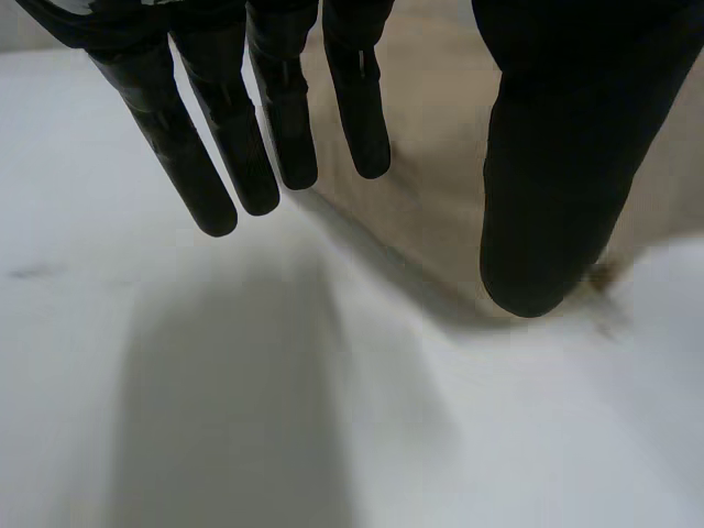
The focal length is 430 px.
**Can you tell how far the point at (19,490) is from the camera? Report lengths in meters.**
0.14 m

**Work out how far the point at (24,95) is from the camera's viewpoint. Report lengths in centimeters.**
47 cm

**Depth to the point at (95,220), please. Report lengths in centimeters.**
26 cm

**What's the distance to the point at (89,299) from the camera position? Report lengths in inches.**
8 in

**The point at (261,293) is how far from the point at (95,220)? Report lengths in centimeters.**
13 cm

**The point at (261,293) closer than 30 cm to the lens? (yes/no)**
yes

